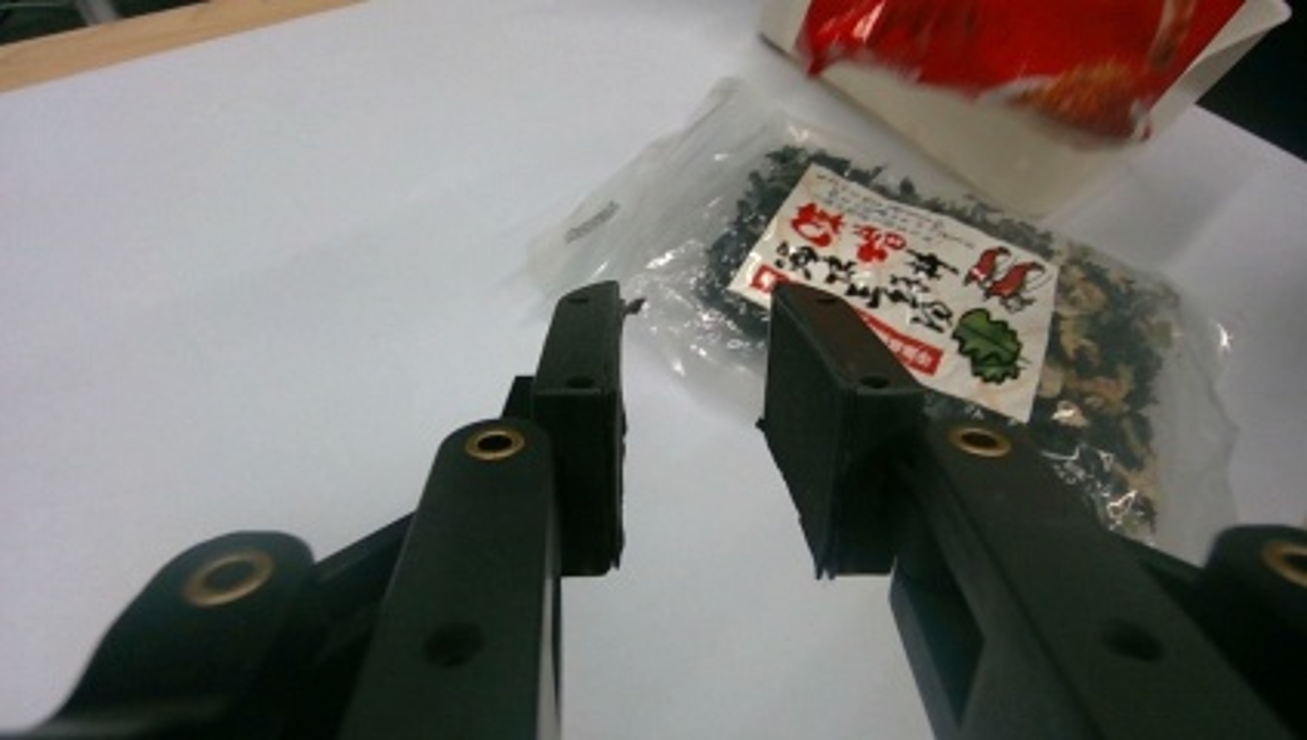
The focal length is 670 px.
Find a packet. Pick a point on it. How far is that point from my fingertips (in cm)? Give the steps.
Where the fingertips would meet: at (683, 341), depth ≈ 10.8 cm
Packet: at (1055, 340), depth ≈ 26.5 cm
Forward = object depth − fingertip depth = 26.5 − 10.8 = 15.7 cm
Right of the fingertips ≈ 15.6 cm
Down from the fingertips ≈ -0.7 cm
Straight-line distance = √(forward² + right² + down²) = √(15.7² + 15.6² + (-0.7)²) = 22.1 cm
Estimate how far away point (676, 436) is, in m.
0.25
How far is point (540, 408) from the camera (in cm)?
8.2
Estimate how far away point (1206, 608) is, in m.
0.06
